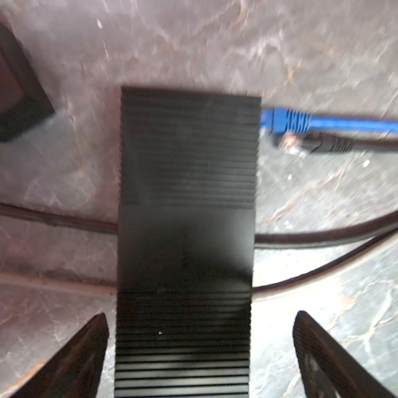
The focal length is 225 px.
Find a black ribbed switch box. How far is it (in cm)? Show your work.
Position in the image: (187, 155)
Endpoints: (117, 242), (253, 245)
Size in pixels = sqrt((253 - 117)^2 + (245 - 242)^2) = 136 px
Real size: about 6.6 cm
Depth = focal length * real size / size in pixels = 225 * 6.6 / 136 = 10.9 cm
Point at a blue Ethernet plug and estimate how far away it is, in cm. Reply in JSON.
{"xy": [287, 120], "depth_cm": 13.4}
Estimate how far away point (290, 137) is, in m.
0.134
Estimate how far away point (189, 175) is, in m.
0.109
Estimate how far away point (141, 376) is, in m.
0.106
